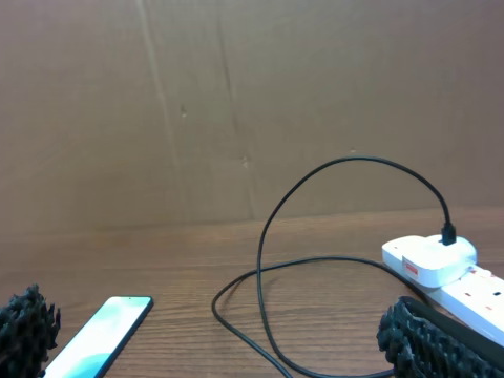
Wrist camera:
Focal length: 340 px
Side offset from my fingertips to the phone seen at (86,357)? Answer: About 6 inches left.
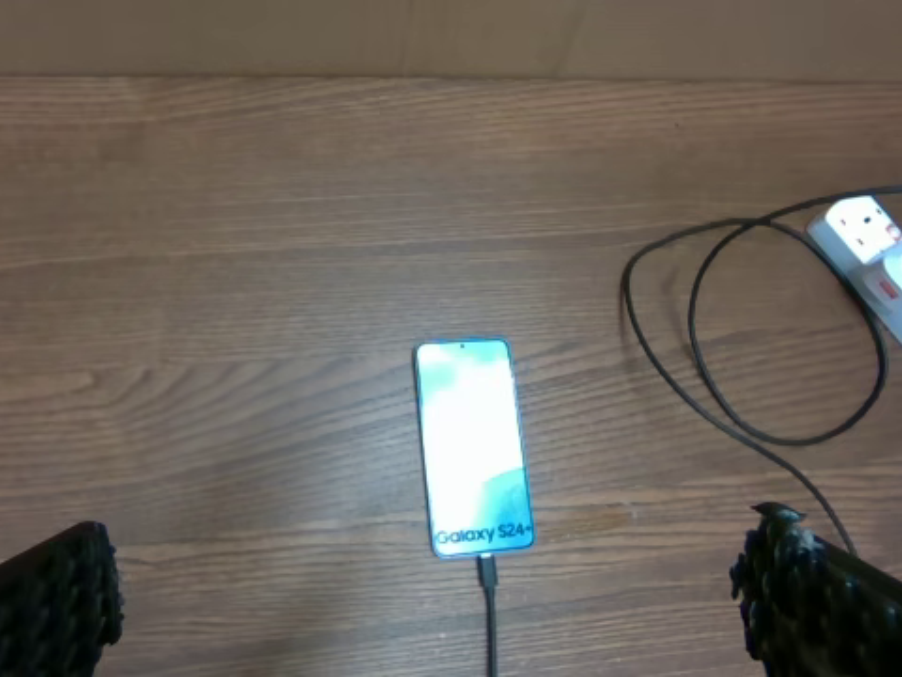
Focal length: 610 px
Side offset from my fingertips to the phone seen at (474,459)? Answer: About 2 inches right.
